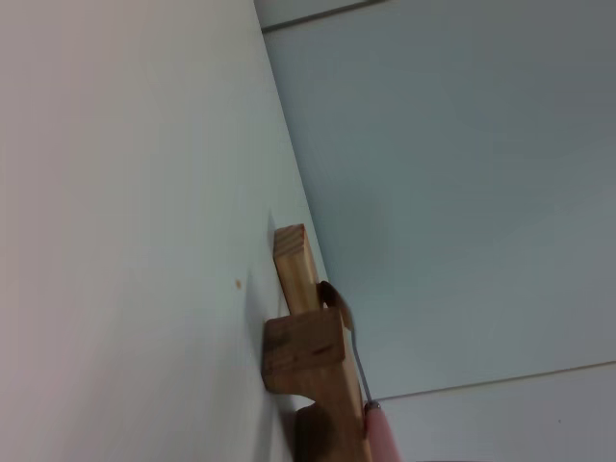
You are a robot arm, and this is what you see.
(1) How far away from the viewer does the spot at pixel (215, 397) sit? Answer in millimetres. Roughly is fine. Tell me briefly.
Solution: The camera is 151 mm from the spot at pixel (215, 397).
(2) Please identify which of the spot at pixel (452, 231) and the spot at pixel (318, 45) is nearest the camera. Tell me briefly.
Solution: The spot at pixel (318, 45) is nearer the lens.
(3) Work out which of the spot at pixel (82, 160) and the spot at pixel (359, 319) is closer to the camera. Tell me briefly.
Solution: The spot at pixel (82, 160) sits closer.
